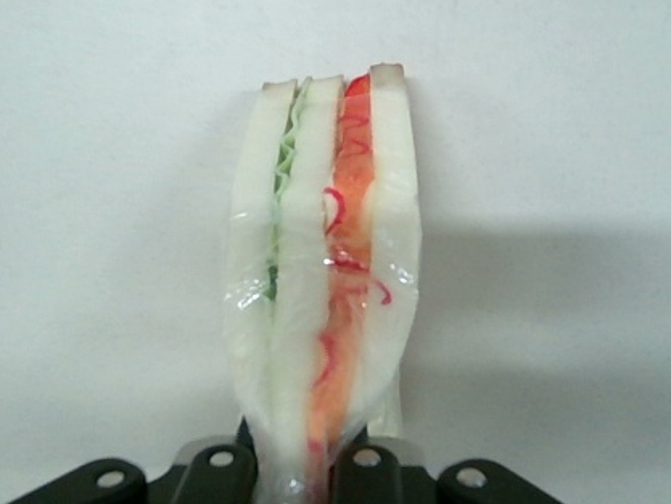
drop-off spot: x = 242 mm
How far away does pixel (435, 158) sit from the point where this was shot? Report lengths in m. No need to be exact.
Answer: Depth: 0.22m.
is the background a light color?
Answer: yes, it's pale
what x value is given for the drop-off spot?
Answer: 242 mm
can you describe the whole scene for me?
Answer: a sandwich in clear plastic wrap is held upright between black gripper fingers at the bottom of the view. it has white bread with a thin green layer on one side and an orange-red filling on the other. the background is a plain, pale surface with soft shadows on the right.
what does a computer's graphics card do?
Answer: it handles drawing the images and video that show up on the screen.
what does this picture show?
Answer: a plastic-wrapped sandwich with green and orange-red fillings, held by a black gripper against a pale background.
